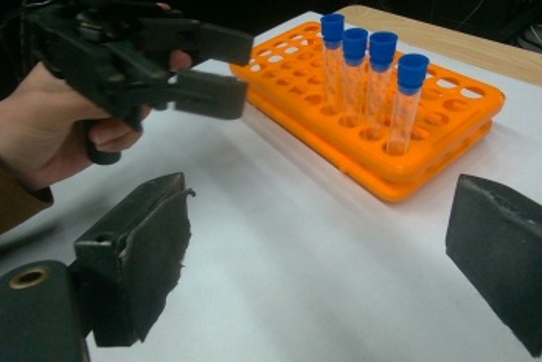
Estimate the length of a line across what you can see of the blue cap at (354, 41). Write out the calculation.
Real span ≈ 2.2 cm
Opposite edges: (354, 28), (354, 64)
Span in pixels = 64 - 28 = 36 px
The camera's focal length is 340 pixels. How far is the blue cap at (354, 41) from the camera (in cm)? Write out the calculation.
Depth = focal length · real span / span in pixels = 340 · 2.2 / 36 = 20.8 cm
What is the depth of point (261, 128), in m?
0.356
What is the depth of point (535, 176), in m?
0.257
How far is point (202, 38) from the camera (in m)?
0.252
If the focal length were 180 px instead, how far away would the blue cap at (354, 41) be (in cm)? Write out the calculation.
Depth = focal length · real span / span in pixels = 180 · 2.2 / 36 = 11.0 cm
